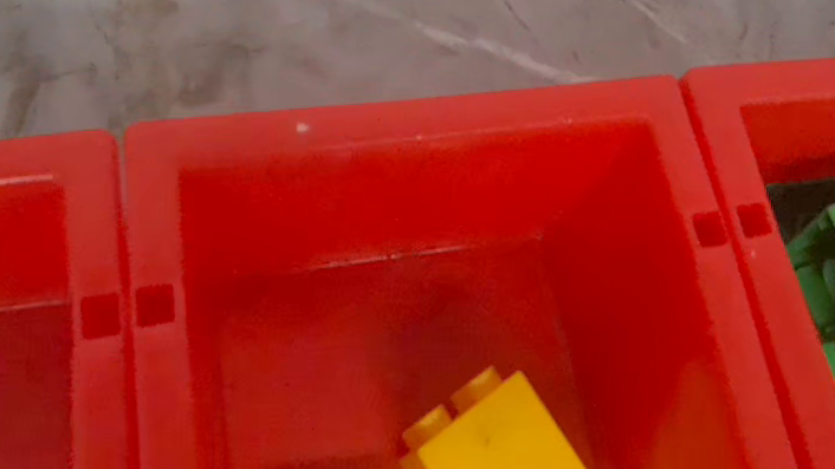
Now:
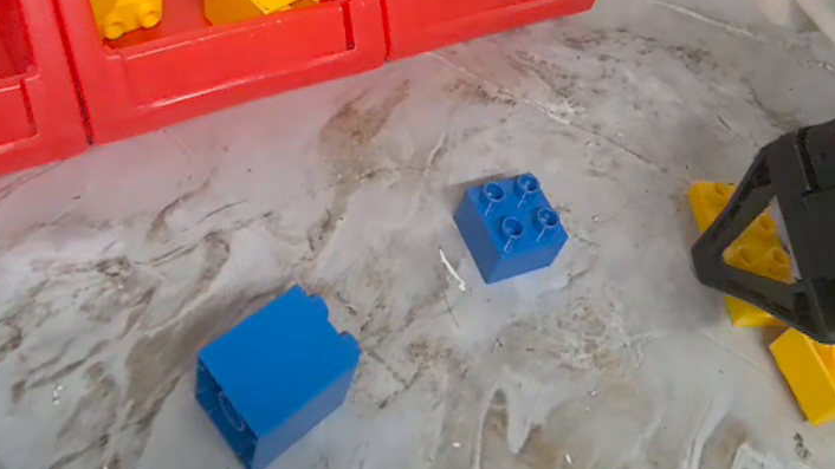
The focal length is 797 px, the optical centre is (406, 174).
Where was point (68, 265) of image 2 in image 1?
out of view
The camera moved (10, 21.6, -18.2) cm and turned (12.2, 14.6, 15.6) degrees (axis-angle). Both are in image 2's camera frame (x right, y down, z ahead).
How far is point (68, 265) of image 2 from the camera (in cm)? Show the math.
Match in image 1: out of view, so can't triangulate
Estimated depth ≈ 27.6 cm
